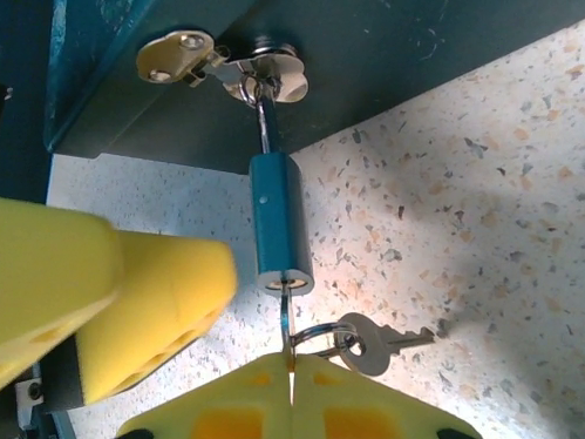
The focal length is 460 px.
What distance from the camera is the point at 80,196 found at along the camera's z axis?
0.43m

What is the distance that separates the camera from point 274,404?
0.233 ft

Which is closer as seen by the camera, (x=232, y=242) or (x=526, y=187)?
(x=526, y=187)

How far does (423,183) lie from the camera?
4.69 inches

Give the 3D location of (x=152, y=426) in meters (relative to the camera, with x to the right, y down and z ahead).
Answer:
(-0.020, 0.029, 0.065)

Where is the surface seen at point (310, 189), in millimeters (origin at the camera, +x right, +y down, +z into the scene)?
(6, -10, 155)

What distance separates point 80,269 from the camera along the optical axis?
0.248ft

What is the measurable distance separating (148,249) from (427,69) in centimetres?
9.0

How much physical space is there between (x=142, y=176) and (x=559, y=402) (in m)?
0.26

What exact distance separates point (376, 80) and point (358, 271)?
5.5 centimetres

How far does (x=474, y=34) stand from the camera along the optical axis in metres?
0.09

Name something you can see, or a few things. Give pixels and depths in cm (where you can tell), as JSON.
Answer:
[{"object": "padlock", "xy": [281, 222], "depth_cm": 8.6}, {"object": "key", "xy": [285, 332]}, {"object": "tin", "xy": [437, 17], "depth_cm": 8.6}]

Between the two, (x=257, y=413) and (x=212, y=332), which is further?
(x=212, y=332)

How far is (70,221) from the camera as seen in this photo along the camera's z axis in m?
0.08

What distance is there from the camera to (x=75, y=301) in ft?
0.24

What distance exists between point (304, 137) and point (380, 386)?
0.09m

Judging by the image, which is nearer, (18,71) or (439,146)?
(439,146)

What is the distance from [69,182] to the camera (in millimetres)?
470
